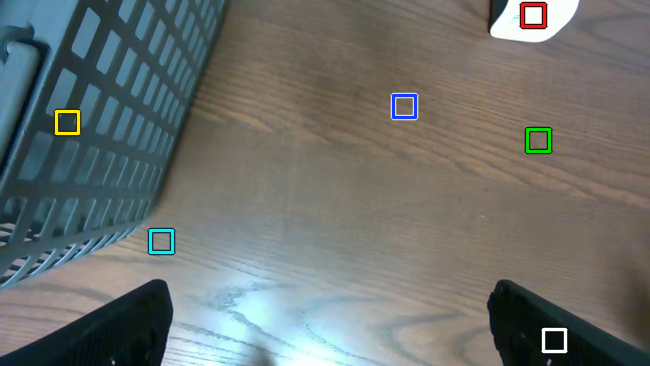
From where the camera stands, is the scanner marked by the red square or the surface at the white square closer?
In the comparison between the scanner marked by the red square and the surface at the white square, the closer to the camera is the surface at the white square.
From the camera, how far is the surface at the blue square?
The surface at the blue square is at a depth of 17.3 inches.
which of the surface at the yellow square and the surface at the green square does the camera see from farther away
Between the surface at the yellow square and the surface at the green square, the greater distance from the camera belongs to the surface at the green square.
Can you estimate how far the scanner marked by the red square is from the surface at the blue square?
distance from the surface at the blue square to the scanner marked by the red square is roughly 7.6 inches
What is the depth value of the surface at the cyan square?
The surface at the cyan square sits 15.8 inches from the camera.
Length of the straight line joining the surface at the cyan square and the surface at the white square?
Straight-line distance, the surface at the cyan square to the surface at the white square: 16.4 inches.
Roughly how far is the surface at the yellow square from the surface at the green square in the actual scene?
The segment joining the surface at the yellow square and the surface at the green square has a length of 20.2 inches.
